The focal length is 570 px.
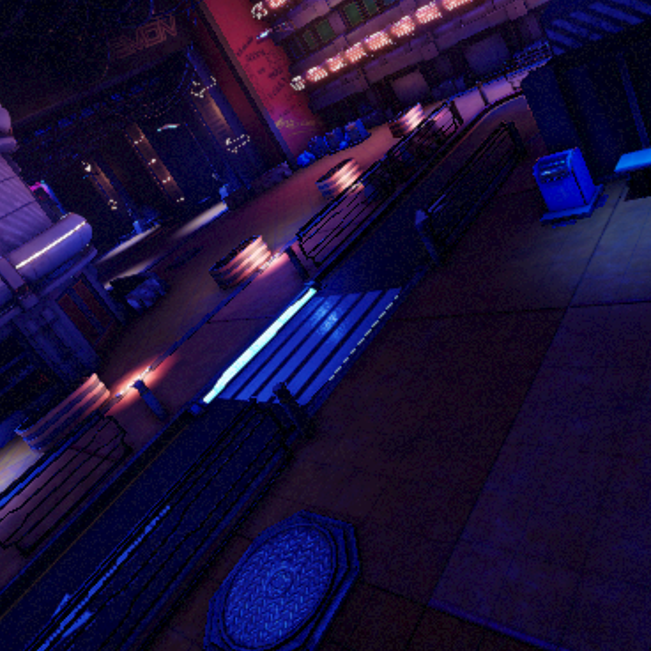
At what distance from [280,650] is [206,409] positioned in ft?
23.5

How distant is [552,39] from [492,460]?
28.5 feet

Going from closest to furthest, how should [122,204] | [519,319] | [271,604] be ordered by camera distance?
[271,604]
[519,319]
[122,204]

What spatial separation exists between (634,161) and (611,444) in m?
6.20

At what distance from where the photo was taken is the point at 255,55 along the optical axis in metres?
32.1

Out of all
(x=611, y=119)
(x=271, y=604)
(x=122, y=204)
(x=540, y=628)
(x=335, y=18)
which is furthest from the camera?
(x=122, y=204)

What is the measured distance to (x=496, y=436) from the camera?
7.55 m

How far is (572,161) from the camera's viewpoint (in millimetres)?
10643

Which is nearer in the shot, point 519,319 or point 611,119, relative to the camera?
point 519,319

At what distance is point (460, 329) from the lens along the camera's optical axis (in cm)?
1001

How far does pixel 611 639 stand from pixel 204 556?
5.63 metres

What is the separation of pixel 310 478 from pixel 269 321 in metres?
6.87

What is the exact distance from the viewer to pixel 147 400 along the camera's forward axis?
13232 millimetres

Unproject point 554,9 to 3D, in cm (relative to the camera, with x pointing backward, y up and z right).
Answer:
(-1039, 633, 458)

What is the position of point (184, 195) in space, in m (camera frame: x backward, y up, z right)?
(-40.90, 9.70, -10.24)

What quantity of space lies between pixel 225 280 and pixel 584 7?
1338cm

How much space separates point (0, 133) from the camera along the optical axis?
62.0 feet

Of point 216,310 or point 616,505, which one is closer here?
point 616,505

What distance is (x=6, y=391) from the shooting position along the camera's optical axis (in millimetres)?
18386

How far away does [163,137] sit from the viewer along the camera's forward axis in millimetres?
39137

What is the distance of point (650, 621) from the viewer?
4.97 metres

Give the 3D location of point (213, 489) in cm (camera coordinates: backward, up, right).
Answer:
(-1049, -277, -194)

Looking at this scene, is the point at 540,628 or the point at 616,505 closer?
the point at 540,628
